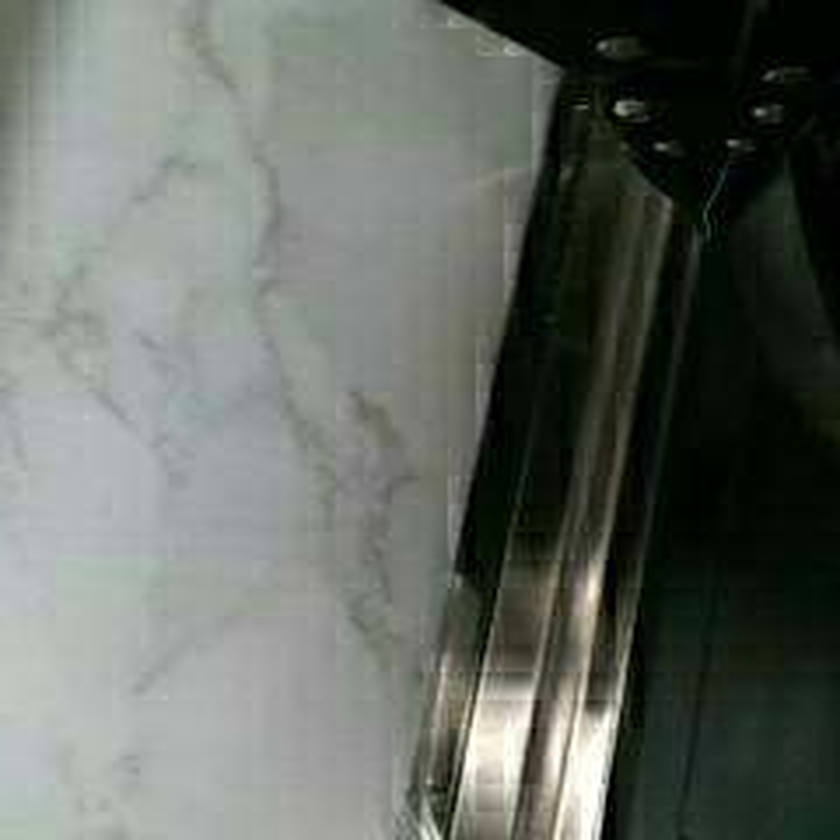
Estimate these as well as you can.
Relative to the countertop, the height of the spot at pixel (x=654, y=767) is 1.2 inches.
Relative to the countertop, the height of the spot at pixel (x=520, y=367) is 1.3 inches.
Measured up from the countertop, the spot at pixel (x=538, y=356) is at 1.4 inches.
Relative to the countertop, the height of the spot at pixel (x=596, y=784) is 1.6 inches.
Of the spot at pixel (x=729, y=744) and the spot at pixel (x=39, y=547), the spot at pixel (x=39, y=547) is lower.
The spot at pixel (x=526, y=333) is 1.3 inches above the countertop.
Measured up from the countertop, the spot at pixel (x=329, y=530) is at 0.0 inches.
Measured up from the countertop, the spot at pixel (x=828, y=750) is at 0.9 inches.
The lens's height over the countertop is 10.1 inches.
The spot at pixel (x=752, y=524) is 1.1 inches above the countertop.
